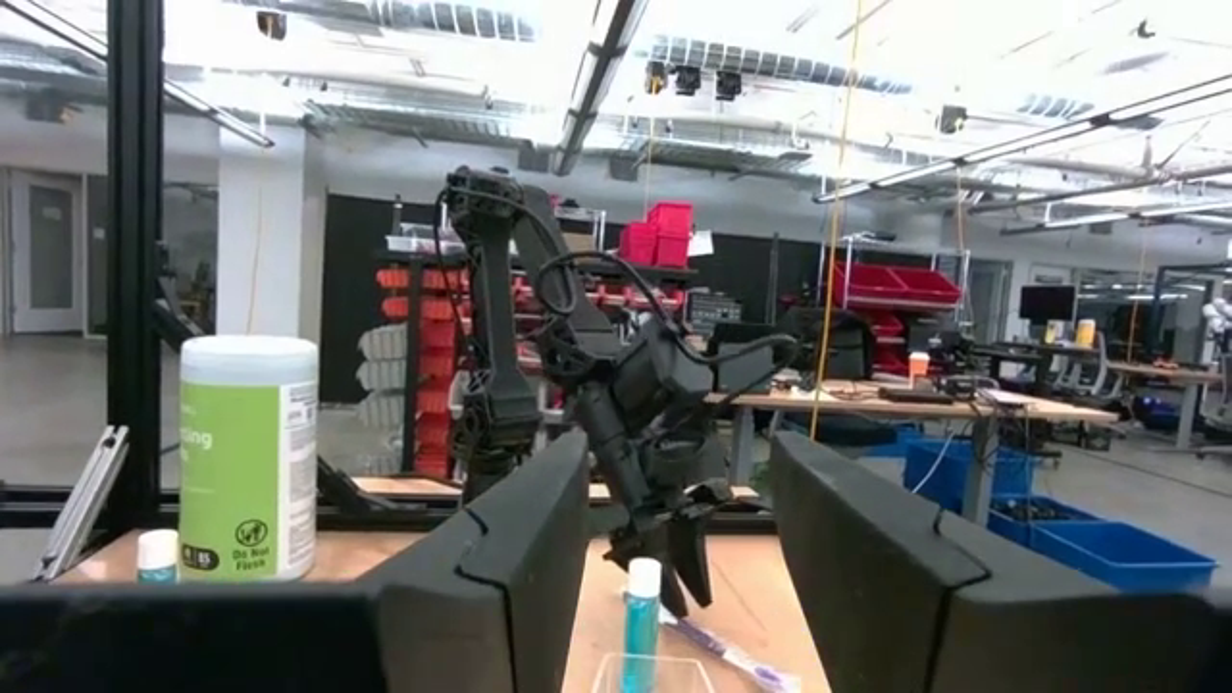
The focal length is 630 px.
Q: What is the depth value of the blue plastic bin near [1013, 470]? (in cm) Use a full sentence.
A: As far as I can tell, the blue plastic bin near [1013, 470] is 301.5 centimetres from the camera.
